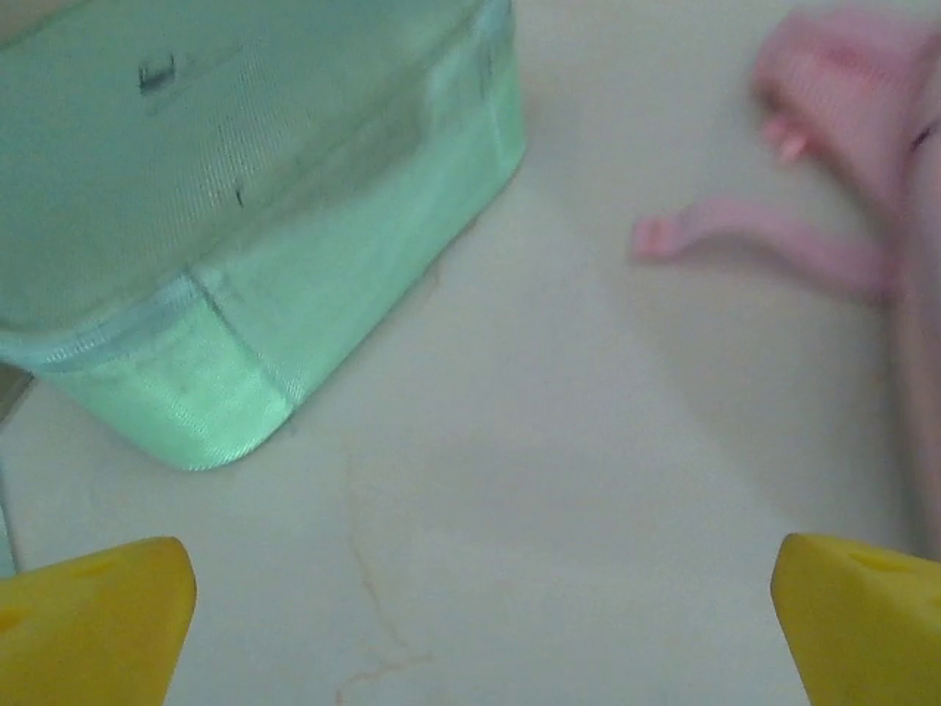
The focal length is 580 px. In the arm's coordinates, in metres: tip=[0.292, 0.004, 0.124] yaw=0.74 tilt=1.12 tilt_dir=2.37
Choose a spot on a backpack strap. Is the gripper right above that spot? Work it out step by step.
Backpack strap: pixel (771, 227)
Spot straight below the gripper: (525, 668)
Offset right in the image ≈ 0.114 m
Offset up in the image ≈ 0.159 m
Image right, in the arm's axes = (cos(yaw), sin(yaw)) = (cos(0.74), sin(0.74)) = (0.738, 0.674)
Image up, in the arm's axes = (-sin(yaw), cos(yaw)) = (-0.674, 0.738)
Move = offset right × image right + offset up × image up = 0.114 × (0.738, 0.674) + 0.159 × (-0.674, 0.738) = (-0.023, 0.194) m
Goal = tip + move = (0.292, 0.004) + (-0.023, 0.194) = (0.269, 0.198) m
Distance to move = √((-0.023)² + 0.194²) = 0.195 m
Lined up (within 0.02 m)? 0.195 ≥ 0.02, so no
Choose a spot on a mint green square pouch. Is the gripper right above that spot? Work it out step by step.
Mint green square pouch: pixel (250, 191)
Spot straight below the gripper: (525, 668)
Offset right in the image ≈ -0.079 m
Offset up in the image ≈ 0.127 m
Image right, in the arm's axes = (cos(yaw), sin(yaw)) = (cos(0.74), sin(0.74)) = (0.738, 0.674)
Image up, in the arm's axes = (-sin(yaw), cos(yaw)) = (-0.674, 0.738)
Move = offset right × image right + offset up × image up = -0.079 × (0.738, 0.674) + 0.127 × (-0.674, 0.738) = (-0.144, 0.040) m
Goal = tip + move = (0.292, 0.004) + (-0.144, 0.040) = (0.148, 0.044) m
Distance to move = √((-0.144)² + 0.040²) = 0.149 m
Lined up (within 0.02 m)? 0.149 ≥ 0.02, so no
